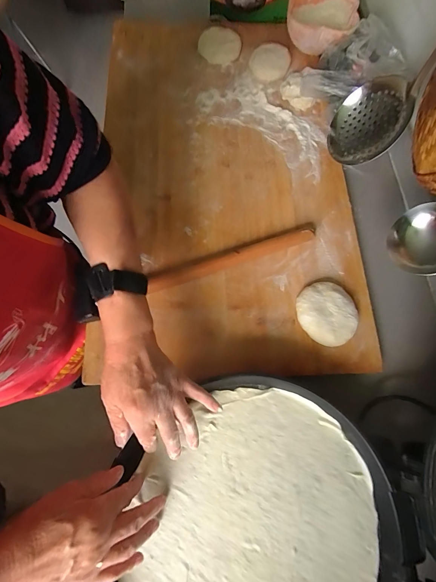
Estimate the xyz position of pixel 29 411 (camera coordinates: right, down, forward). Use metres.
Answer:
(-0.595, 0.383, 0.904)

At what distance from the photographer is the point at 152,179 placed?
1.685 feet

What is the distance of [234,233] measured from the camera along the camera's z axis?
0.484 meters

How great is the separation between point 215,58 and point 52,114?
507 millimetres

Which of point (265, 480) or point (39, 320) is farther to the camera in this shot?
point (265, 480)

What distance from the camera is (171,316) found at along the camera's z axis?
438 mm

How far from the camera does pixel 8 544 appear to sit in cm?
23.8

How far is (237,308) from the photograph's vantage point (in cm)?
44.7

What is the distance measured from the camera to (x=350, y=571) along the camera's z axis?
330mm

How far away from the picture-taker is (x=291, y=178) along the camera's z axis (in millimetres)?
519

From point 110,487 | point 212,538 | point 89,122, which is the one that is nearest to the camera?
point 89,122

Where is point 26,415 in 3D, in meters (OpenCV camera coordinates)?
(-0.599, 0.391, 0.895)

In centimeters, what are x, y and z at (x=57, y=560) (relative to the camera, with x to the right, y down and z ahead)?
(-13.9, 23.3, 24.7)

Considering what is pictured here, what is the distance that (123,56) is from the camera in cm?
58.8

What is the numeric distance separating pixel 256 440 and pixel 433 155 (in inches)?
16.15

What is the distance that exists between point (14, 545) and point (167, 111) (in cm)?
64.0

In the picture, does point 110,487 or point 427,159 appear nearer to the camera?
point 110,487

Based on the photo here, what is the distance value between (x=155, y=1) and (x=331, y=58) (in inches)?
16.44

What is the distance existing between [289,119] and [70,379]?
769 mm

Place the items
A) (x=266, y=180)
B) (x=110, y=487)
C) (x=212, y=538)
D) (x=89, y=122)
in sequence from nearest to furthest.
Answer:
(x=89, y=122)
(x=110, y=487)
(x=212, y=538)
(x=266, y=180)

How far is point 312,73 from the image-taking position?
1.616ft

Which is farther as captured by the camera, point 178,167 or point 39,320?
point 178,167

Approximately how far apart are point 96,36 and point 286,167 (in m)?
1.758
